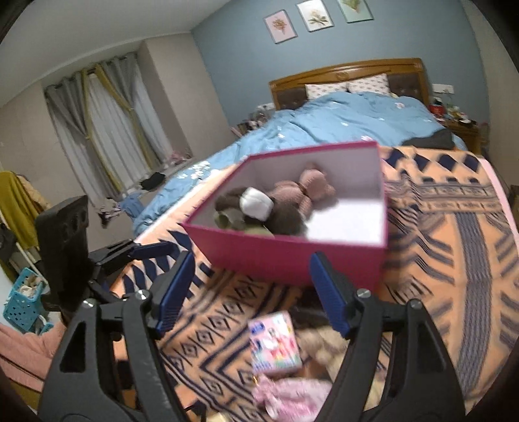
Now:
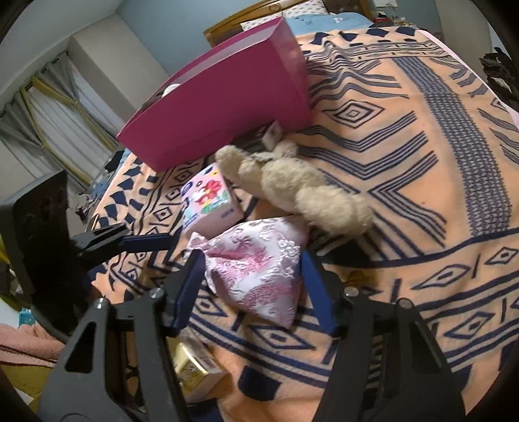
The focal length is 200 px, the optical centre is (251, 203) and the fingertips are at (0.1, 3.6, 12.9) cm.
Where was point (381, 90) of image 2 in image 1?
[437, 267]
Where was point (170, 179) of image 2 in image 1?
[230, 288]
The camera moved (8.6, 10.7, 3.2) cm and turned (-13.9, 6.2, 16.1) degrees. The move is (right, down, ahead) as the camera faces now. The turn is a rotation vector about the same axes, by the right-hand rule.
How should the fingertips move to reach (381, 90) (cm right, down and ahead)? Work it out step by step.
Match in image 1: (437, 267)
Lens distortion: too large to triangulate
Depth ≈ 17.4 cm
Right of the camera ≈ 15.7 cm
Down from the camera ≈ -13.6 cm
Offset = (right, down, depth) − fingertips = (15.7, -13.6, 17.4) − (0.1, 3.6, 12.9) = (15.6, -17.2, 4.5) cm
Between the fingers? no
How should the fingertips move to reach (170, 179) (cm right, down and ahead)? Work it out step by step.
Match in image 1: (230, 288)
Lens distortion: too large to triangulate
Depth ≈ 28.9 cm
Right of the camera ≈ -12.4 cm
Down from the camera ≈ -3.6 cm
Offset = (right, down, depth) − fingertips = (-12.4, -3.6, 28.9) − (0.1, 3.6, 12.9) = (-12.5, -7.2, 16.0) cm
Between the fingers? no
